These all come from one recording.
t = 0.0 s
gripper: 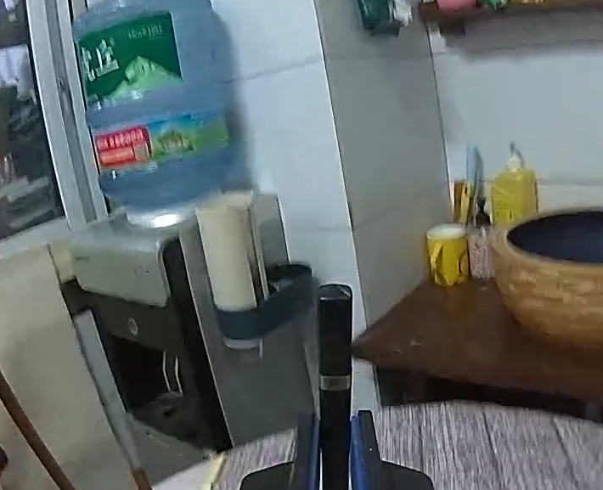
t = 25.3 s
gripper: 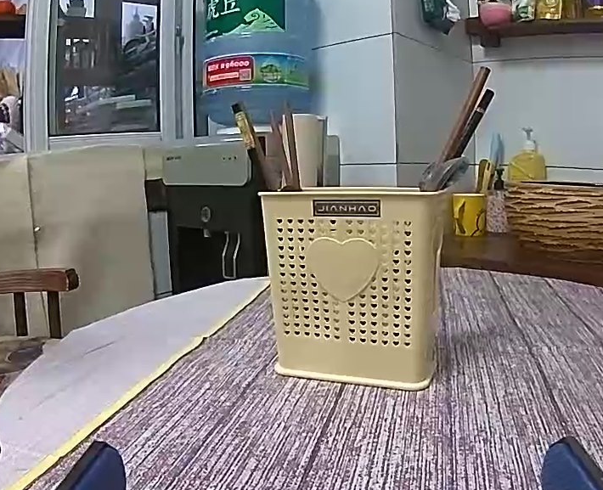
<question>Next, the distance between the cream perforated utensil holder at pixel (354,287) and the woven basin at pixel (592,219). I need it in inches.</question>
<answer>About 25.3 in</answer>
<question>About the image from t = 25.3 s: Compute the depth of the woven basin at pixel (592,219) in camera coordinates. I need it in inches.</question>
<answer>About 32.5 in</answer>
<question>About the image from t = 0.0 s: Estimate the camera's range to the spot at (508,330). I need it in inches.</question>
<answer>About 32.0 in</answer>
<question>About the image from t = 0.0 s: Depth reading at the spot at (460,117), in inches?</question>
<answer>About 43.9 in</answer>
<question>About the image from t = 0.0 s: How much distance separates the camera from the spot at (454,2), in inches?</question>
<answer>About 37.3 in</answer>
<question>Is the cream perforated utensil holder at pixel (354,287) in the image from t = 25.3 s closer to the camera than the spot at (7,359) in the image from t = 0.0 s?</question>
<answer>Yes</answer>
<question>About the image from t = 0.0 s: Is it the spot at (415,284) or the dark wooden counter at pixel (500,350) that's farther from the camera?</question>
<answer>The spot at (415,284)</answer>
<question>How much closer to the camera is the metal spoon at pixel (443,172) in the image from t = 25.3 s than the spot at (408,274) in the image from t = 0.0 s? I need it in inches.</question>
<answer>25.5 in</answer>
